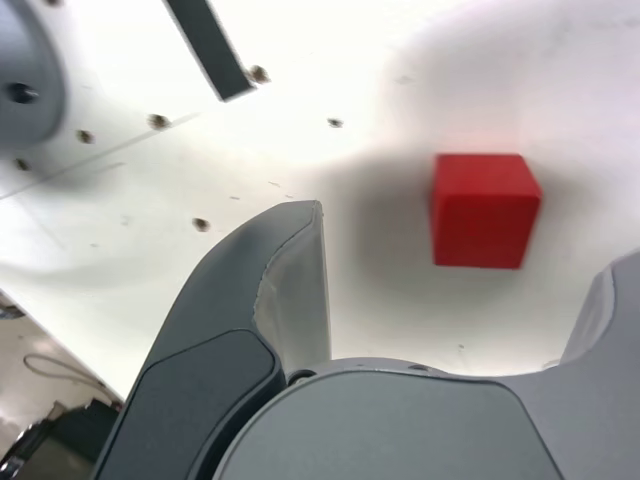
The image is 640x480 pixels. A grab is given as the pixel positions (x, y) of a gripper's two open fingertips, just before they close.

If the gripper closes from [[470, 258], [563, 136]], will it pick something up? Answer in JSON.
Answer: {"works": true}

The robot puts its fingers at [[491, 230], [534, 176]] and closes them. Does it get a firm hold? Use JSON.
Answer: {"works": false, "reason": "too_narrow"}

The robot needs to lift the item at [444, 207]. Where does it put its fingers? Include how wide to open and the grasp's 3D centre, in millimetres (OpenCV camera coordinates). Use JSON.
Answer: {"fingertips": [[411, 239], [557, 157]], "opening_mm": 78, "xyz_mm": [80, -19, 194]}

